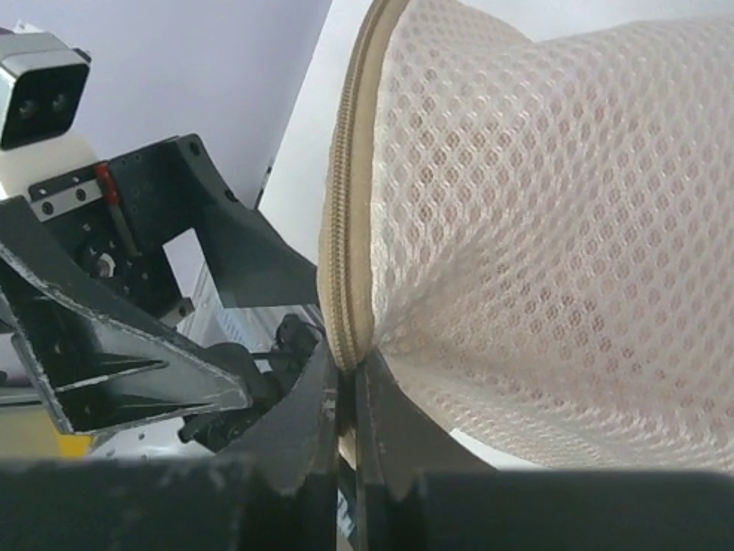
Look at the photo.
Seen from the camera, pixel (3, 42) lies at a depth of 9.1 inches.
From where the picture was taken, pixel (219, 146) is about 28.4 inches away.
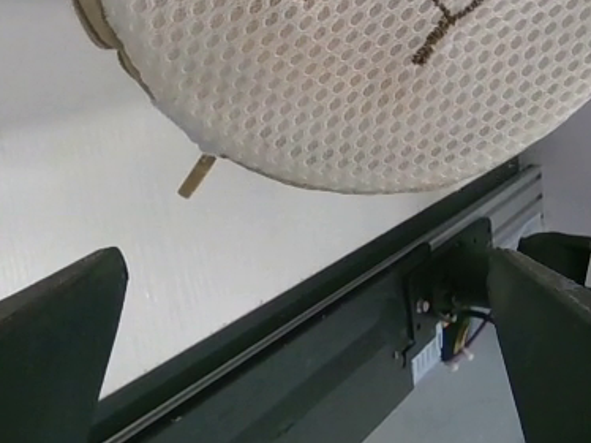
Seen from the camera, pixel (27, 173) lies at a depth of 11.8 inches.
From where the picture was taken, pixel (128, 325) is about 13.9 inches away.
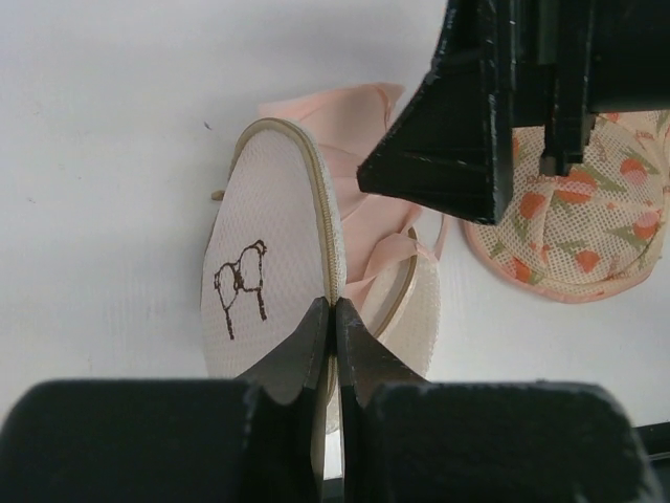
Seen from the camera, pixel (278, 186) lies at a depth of 6.8 inches.
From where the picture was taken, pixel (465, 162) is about 6.7 inches away.
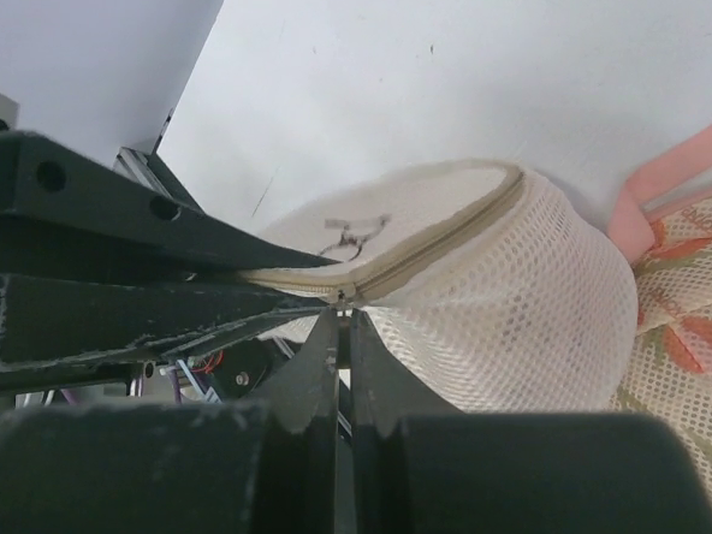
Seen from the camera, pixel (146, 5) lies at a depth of 22.6 inches.
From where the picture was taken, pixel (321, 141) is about 17.5 inches away.
